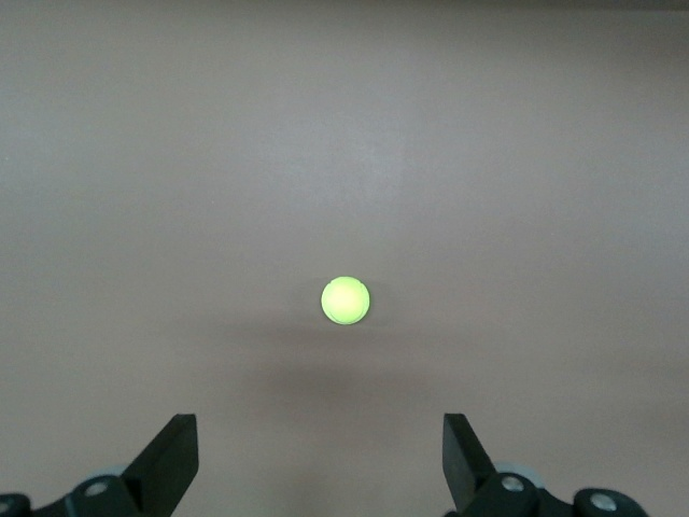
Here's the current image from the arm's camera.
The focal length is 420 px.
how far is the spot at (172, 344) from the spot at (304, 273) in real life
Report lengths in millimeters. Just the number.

225

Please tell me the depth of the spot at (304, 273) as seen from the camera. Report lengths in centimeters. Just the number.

60.9

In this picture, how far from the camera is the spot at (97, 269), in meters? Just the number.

0.613

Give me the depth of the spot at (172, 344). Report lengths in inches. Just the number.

24.4

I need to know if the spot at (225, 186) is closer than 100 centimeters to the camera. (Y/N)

Y

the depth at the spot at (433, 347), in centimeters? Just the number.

61.4

